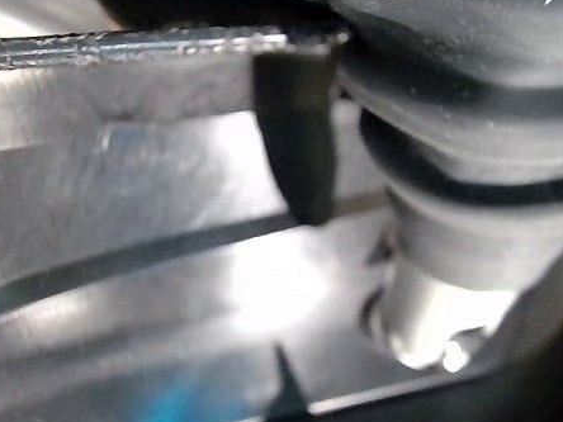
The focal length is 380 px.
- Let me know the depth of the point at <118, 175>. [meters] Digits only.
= 0.103
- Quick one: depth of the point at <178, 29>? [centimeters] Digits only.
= 7.1
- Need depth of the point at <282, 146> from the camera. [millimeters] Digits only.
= 102
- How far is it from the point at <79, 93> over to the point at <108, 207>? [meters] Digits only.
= 0.044
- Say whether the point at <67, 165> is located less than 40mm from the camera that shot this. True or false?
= False
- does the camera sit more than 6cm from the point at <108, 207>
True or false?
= True
